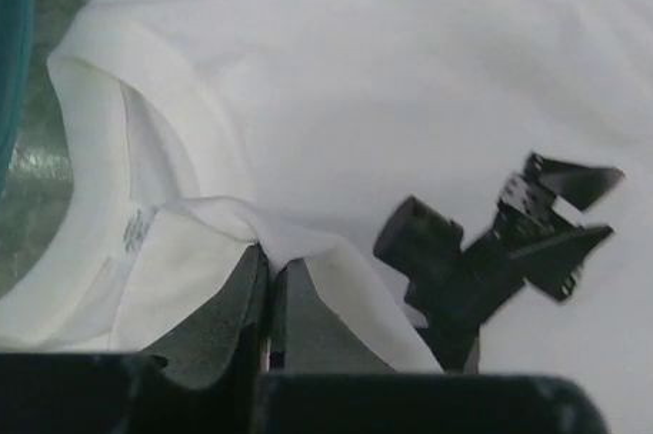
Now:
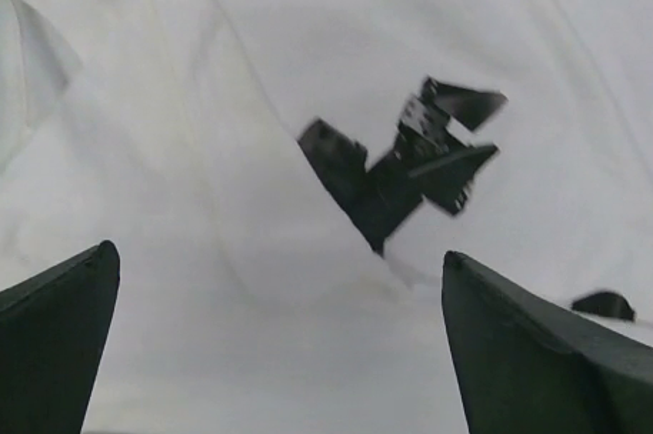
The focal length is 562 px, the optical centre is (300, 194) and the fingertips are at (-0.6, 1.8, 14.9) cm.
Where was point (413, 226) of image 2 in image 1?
[513, 311]
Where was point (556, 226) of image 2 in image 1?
out of view
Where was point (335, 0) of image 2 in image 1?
[435, 76]
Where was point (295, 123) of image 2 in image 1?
[389, 202]
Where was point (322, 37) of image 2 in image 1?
[420, 114]
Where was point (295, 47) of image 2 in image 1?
[391, 125]
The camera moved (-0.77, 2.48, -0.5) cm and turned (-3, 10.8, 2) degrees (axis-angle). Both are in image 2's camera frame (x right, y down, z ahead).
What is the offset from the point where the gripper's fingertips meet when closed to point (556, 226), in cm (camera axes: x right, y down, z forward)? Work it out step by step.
In image 1: out of view, so can't triangulate
Depth by eye ≈ 34.2 cm
Right of the camera = (x - centre x) × depth / focal length = (556 - 300) × 34.2 / 562 = 15.6 cm
Down from the camera = (y - centre y) × depth / focal length = (226 - 194) × 34.2 / 562 = 1.9 cm
Offset = (right, down, depth) - fingertips = (15.6, 1.9, 34.2) - (-0.6, 1.8, 14.9) = (16.2, 0.1, 19.3) cm
Between the fingers? no
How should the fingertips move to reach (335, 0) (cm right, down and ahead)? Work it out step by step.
In image 1: (435, 76)
Lens distortion: small
With the camera's turn undone = (435, 76) rotated by (3, -10.8, -2) degrees = (323, 46)
Parallax in y = 46 - 0 = 46 px
Pixels from centre = 46 - 194 = -148 px
Depth = (focal length × move down - pixels from centre × move ahead) / parallax = (562 × 2.48 - (-148) × (-0.5)) / 46 = (1393.76 - 74) / 46 = 1319.76 / 46 = 28.7 cm
Right of the camera = (x - centre x) × depth / focal length = (335 - 300) × 28.7 / 562 = 1.8 cm
Down from the camera = (y - centre y) × depth / focal length = (0 - 194) × 28.7 / 562 = -9.9 cm
Offset = (right, down, depth) - fingertips = (1.8, -9.9, 28.7) - (-0.6, 1.8, 14.9) = (2.4, -11.7, 13.8) cm
Between the fingers? no
